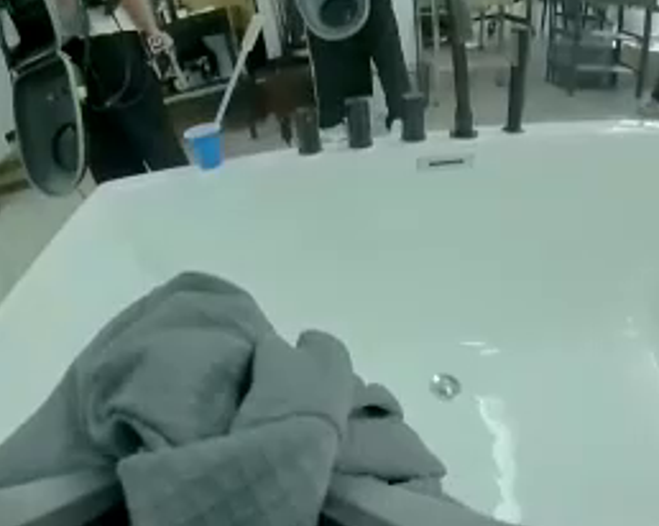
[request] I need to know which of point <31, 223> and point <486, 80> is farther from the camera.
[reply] point <486, 80>
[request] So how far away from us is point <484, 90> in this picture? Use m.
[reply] 2.71 m
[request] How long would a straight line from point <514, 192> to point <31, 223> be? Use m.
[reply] 2.62 m
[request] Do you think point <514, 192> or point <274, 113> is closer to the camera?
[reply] point <514, 192>
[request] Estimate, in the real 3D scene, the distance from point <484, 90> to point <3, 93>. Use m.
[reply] 4.33 m
